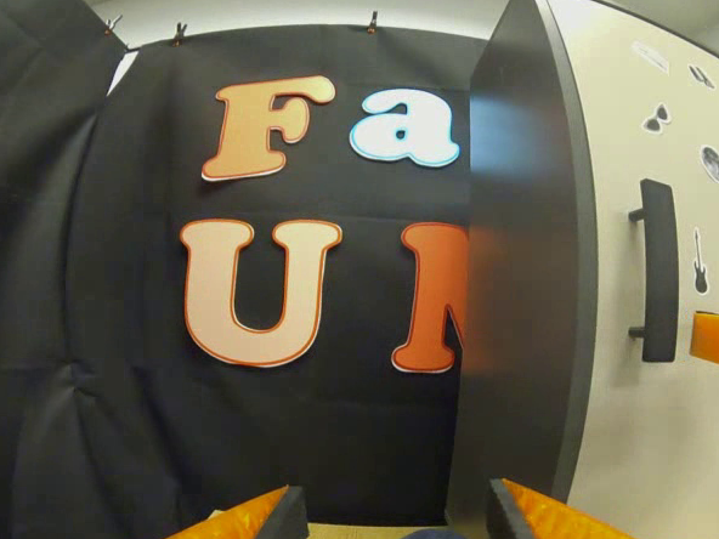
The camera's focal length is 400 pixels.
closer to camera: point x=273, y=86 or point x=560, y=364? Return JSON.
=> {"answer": "point x=560, y=364"}
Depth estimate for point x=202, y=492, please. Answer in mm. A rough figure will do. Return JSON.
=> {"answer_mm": 661}
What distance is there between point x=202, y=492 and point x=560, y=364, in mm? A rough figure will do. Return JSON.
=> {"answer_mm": 795}
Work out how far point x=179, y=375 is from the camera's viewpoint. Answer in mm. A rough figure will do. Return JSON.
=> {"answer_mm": 690}
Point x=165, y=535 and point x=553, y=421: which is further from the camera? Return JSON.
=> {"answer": "point x=165, y=535"}
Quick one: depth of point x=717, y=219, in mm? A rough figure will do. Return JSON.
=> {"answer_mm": 230}
